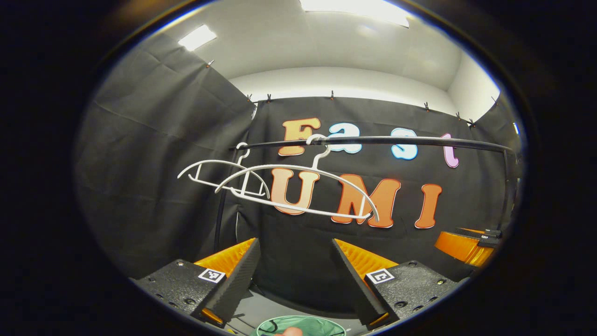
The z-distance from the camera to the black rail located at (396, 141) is twenty-four centimetres.
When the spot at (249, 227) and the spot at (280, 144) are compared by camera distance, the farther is the spot at (249, 227).
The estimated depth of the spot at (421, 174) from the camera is sixty-two centimetres.
